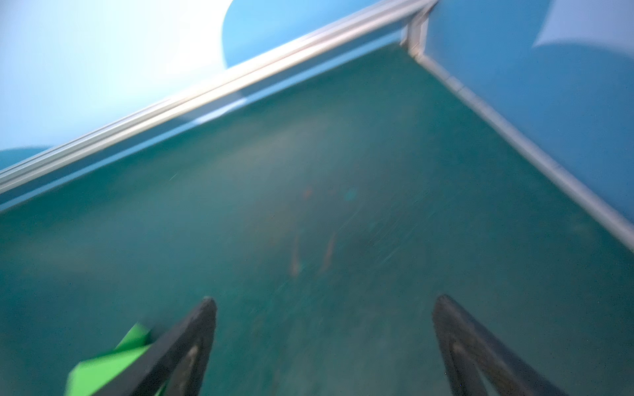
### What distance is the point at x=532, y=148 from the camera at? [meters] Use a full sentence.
The depth of the point at x=532, y=148 is 0.293 m.

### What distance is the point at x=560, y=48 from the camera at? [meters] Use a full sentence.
The depth of the point at x=560, y=48 is 0.244 m.

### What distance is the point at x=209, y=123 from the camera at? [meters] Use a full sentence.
The depth of the point at x=209, y=123 is 0.515 m.

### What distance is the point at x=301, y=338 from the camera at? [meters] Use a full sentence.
The depth of the point at x=301, y=338 is 0.247 m.

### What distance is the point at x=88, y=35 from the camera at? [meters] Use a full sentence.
The depth of the point at x=88, y=35 is 0.375 m.

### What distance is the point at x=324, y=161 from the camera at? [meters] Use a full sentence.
The depth of the point at x=324, y=161 is 0.372 m.

